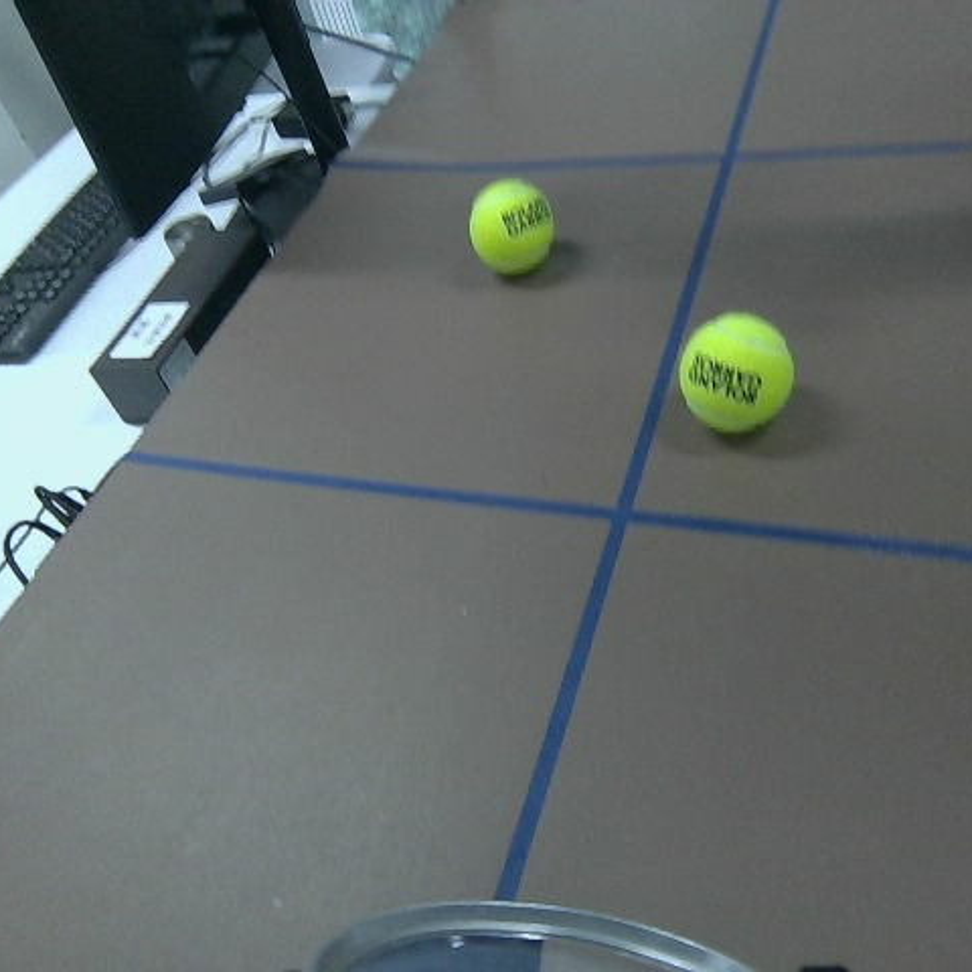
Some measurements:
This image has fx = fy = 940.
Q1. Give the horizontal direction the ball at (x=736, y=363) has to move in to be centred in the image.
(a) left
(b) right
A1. (a) left

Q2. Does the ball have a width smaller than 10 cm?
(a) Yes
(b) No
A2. (a) Yes

